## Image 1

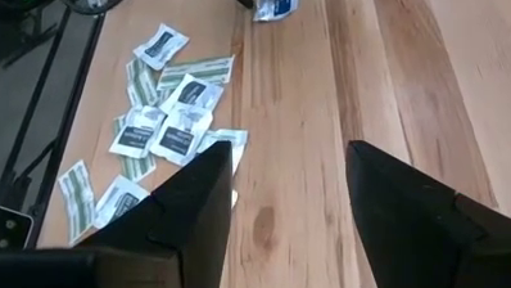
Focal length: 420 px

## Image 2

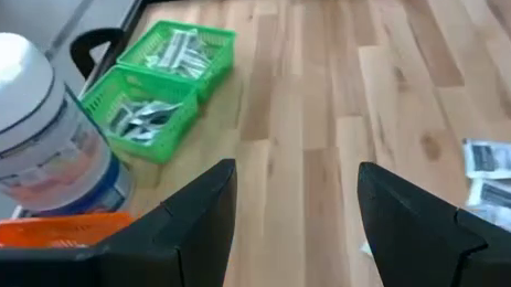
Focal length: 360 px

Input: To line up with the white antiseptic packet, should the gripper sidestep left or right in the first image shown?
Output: left
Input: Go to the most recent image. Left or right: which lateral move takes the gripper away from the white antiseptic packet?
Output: left
